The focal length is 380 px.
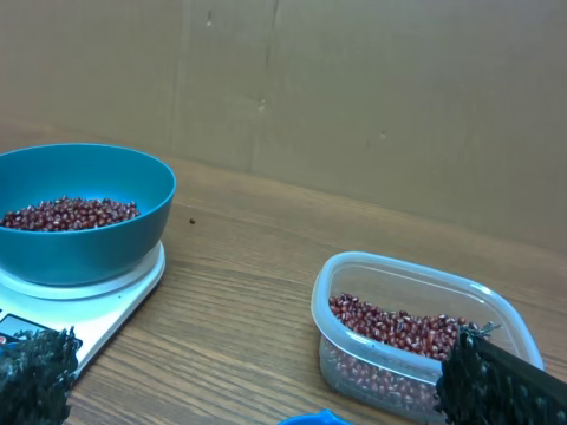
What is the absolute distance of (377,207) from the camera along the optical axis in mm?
615

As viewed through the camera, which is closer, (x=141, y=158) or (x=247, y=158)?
(x=141, y=158)

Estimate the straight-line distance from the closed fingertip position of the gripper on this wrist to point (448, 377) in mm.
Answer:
47

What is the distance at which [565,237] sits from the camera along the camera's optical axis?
22.72 inches

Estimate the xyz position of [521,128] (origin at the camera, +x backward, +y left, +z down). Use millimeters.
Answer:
(-531, -322, -115)

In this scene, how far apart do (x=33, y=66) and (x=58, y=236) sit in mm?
565

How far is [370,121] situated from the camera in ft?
1.86

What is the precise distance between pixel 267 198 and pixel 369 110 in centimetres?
19.6

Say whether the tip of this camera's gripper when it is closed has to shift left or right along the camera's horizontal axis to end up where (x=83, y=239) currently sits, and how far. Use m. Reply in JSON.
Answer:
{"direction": "left", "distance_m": 0.131}

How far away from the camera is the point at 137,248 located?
0.30 meters

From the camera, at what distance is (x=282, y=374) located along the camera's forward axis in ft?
0.99

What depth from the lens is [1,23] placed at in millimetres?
626

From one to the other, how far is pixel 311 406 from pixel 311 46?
0.46 metres

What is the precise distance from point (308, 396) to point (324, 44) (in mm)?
452

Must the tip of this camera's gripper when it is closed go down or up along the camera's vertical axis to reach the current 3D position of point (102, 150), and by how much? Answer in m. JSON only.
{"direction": "up", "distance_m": 0.097}

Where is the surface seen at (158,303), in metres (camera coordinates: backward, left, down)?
(-0.344, 0.114, 0.084)

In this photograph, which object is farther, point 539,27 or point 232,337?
point 539,27

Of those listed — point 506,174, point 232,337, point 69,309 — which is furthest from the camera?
point 506,174

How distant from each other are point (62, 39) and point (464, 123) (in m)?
0.65

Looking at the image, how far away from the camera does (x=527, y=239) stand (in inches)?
23.17

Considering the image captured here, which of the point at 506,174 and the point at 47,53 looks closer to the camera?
the point at 506,174

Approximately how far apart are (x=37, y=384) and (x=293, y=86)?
54.6cm

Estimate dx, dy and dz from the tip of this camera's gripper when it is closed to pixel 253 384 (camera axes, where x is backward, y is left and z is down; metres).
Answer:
(-0.195, 0.018, 0.096)

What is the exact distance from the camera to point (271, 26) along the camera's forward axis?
544 millimetres

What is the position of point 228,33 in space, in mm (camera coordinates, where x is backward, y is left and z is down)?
(-559, 81, -264)

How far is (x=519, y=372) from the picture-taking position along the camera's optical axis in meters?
0.07

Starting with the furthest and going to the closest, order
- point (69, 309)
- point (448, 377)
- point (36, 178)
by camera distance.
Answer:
point (36, 178) > point (69, 309) > point (448, 377)
